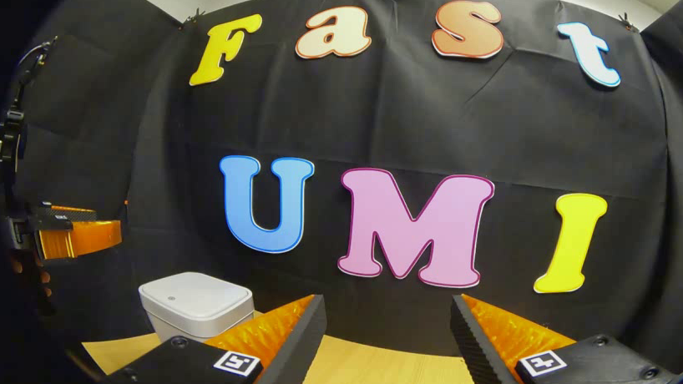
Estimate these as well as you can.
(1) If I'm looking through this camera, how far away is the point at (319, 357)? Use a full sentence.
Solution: In camera coordinates, the point at (319, 357) has a depth of 661 mm.
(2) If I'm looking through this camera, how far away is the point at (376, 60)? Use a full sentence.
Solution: In camera coordinates, the point at (376, 60) has a depth of 631 mm.
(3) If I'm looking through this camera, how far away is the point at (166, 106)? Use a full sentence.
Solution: In camera coordinates, the point at (166, 106) has a depth of 892 mm.
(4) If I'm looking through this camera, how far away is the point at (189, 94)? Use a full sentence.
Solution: In camera coordinates, the point at (189, 94) has a depth of 893 mm.
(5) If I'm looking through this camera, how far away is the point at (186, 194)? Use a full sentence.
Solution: In camera coordinates, the point at (186, 194) has a depth of 903 mm.
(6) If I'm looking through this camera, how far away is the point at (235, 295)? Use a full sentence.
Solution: In camera coordinates, the point at (235, 295) has a depth of 474 mm.
